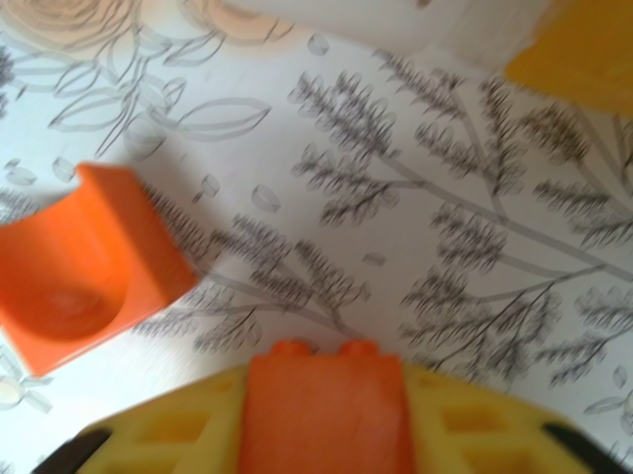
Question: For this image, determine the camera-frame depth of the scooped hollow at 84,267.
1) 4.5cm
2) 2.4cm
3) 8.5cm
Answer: 3

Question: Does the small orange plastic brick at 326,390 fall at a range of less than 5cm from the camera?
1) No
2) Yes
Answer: 1

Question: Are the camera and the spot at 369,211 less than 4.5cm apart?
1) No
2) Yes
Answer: 1

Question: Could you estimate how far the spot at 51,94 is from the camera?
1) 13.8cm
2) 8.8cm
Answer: 2

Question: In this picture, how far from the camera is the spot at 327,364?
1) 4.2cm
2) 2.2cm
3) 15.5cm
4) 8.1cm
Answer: 4

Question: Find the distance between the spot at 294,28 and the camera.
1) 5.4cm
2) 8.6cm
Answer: 2

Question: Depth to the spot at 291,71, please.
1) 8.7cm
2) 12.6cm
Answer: 1

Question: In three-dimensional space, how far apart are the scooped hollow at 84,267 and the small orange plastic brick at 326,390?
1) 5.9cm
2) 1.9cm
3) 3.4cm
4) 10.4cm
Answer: 1

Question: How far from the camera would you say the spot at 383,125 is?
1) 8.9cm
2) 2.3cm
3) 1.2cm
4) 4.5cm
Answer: 1

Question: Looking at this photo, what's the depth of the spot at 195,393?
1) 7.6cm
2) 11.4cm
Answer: 1

